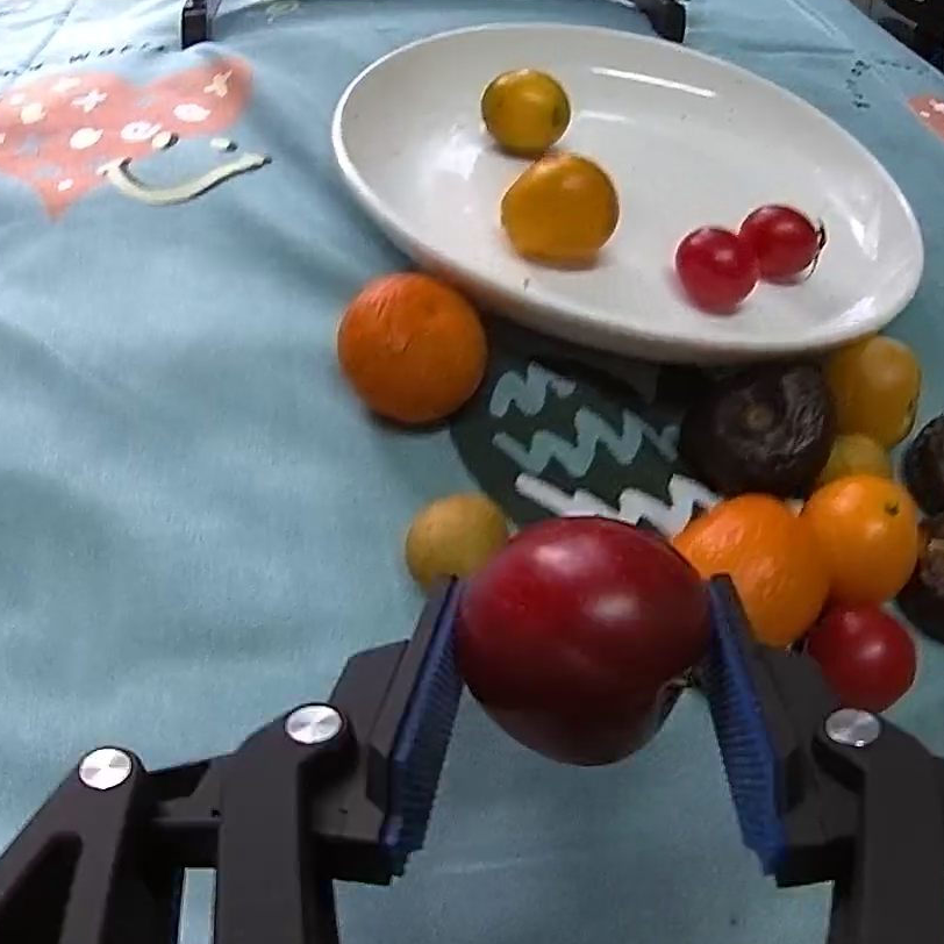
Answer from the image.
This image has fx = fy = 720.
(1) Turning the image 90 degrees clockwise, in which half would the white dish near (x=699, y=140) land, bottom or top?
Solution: bottom
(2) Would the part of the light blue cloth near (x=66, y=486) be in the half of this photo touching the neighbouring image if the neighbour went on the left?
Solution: yes
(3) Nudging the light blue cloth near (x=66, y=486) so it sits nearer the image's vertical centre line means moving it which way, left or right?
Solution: right
